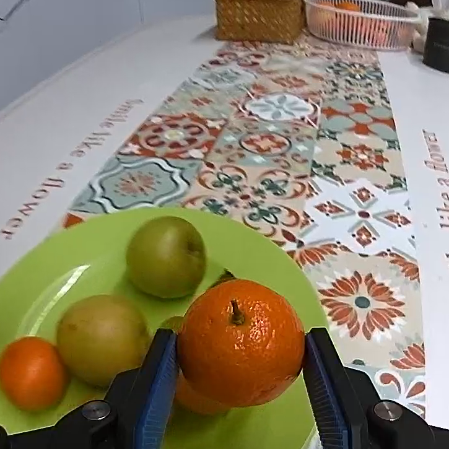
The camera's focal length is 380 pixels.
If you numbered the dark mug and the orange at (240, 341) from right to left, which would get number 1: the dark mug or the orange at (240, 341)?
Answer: the dark mug
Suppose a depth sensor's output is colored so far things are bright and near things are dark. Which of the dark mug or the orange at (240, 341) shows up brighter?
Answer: the dark mug
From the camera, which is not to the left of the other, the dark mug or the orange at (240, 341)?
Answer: the dark mug
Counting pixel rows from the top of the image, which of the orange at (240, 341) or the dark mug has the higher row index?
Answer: the orange
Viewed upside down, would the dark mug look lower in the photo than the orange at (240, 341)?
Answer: yes
